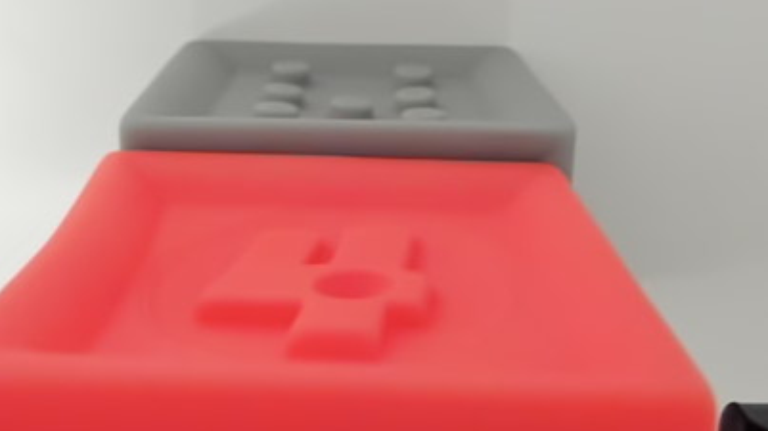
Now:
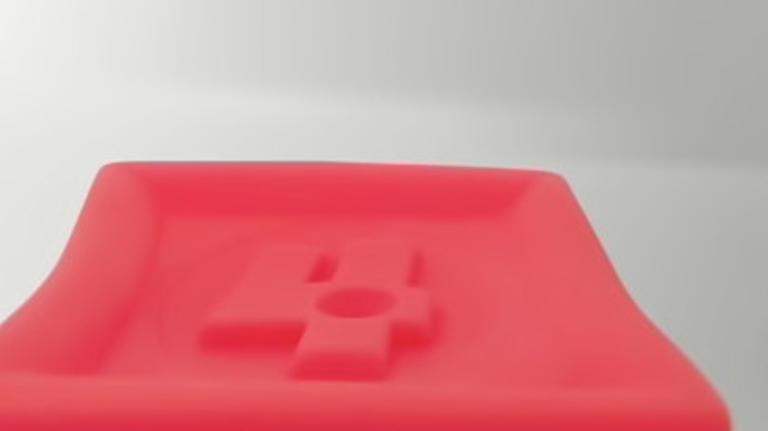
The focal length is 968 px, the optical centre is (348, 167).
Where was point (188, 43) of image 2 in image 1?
out of view
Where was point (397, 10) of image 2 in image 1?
out of view
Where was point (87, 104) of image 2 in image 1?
out of view
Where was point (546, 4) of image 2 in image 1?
out of view
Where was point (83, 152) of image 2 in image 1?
out of view
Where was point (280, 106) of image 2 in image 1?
out of view
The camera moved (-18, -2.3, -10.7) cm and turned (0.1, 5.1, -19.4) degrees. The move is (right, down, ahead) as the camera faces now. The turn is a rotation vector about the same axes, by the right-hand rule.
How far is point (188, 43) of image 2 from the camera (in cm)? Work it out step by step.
In image 1: out of view, so can't triangulate
Estimated depth ≈ 26.8 cm
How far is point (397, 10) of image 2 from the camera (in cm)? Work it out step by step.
In image 1: out of view, so can't triangulate
Estimated depth ≈ 26.6 cm
